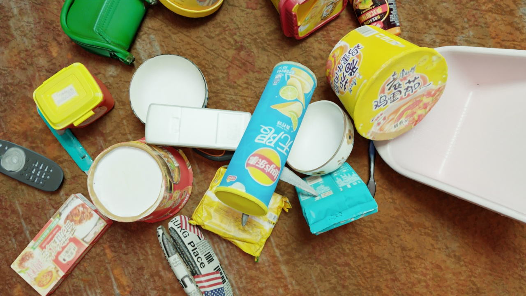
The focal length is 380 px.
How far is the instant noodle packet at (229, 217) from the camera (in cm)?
58.5
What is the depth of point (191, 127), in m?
0.528
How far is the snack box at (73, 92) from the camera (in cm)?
58.4
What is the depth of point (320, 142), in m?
0.536
